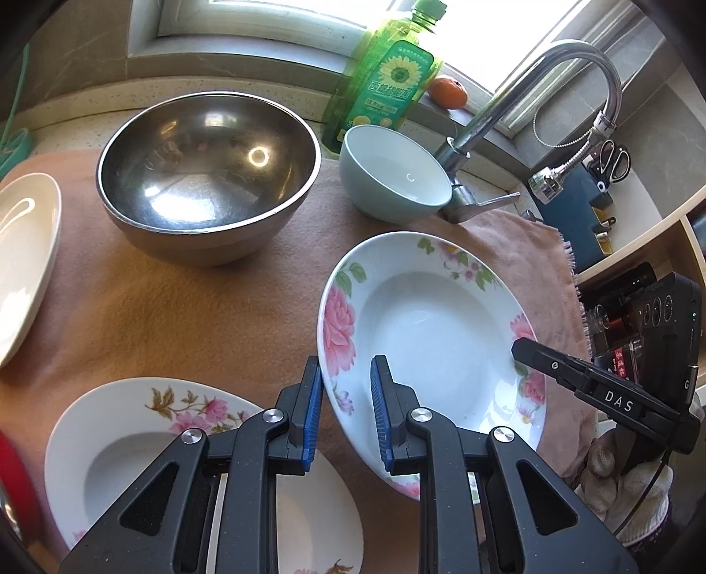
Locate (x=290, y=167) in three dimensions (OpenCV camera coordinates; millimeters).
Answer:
(-39, -85, 166)

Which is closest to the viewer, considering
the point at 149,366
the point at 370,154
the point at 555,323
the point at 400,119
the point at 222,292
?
the point at 149,366

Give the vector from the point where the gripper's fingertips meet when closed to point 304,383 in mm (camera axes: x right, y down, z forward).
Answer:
(-17, 0, -31)

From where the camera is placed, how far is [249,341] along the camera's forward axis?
164 mm

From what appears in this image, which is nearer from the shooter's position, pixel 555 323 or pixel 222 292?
pixel 222 292

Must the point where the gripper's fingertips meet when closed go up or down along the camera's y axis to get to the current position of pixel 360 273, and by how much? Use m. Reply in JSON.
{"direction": "up", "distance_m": 0.046}

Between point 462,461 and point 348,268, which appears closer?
point 462,461

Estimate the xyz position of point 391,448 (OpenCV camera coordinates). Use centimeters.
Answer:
(1.3, 4.6, 7.1)

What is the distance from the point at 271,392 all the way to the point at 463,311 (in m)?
0.15

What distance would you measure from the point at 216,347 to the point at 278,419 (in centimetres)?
9.7

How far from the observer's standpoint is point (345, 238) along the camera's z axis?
22.8 cm

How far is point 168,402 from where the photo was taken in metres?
0.11

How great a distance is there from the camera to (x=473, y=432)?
73mm

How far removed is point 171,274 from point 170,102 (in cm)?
13.1

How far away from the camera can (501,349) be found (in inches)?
7.34

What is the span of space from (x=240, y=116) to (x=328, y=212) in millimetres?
114

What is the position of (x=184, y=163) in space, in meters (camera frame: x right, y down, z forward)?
(-0.118, -0.093, 0.153)

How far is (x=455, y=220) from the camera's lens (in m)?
0.29

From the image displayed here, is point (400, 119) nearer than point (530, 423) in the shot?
No

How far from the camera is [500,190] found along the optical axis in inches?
20.43

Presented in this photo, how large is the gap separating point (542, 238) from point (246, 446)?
54.2cm

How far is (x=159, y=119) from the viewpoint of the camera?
13.0cm

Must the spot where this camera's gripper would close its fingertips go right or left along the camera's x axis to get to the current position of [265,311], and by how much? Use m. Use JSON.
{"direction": "left", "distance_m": 0.054}

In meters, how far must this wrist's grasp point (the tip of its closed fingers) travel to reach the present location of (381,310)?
0.05

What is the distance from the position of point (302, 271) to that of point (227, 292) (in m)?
0.06

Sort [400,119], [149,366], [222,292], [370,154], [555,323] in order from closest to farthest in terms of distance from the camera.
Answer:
[149,366] < [222,292] < [370,154] < [400,119] < [555,323]

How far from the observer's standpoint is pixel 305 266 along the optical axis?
7.93 inches
